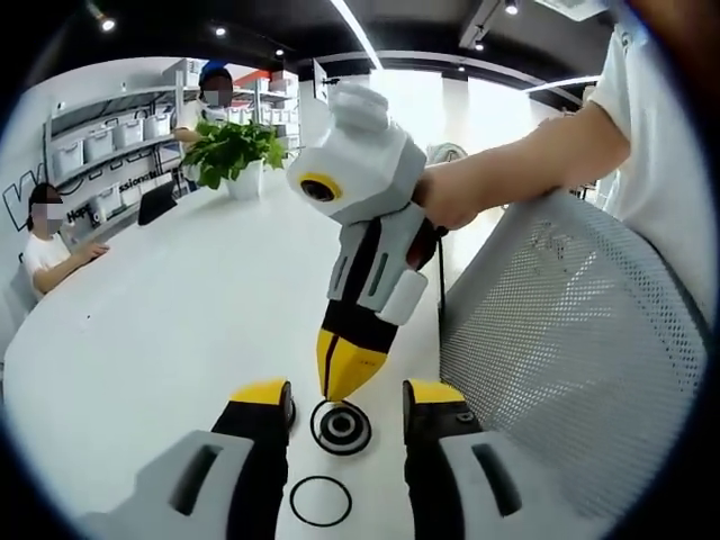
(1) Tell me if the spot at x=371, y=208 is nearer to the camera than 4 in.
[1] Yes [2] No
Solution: [2]
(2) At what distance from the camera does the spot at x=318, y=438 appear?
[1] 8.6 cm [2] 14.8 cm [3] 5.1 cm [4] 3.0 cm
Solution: [2]
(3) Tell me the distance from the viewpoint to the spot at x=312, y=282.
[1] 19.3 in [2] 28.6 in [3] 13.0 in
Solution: [3]
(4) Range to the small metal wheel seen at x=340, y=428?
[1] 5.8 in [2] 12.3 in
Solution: [1]
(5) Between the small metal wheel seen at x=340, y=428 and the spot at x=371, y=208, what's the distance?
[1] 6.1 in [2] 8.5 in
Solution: [1]
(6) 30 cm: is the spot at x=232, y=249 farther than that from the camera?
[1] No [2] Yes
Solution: [2]
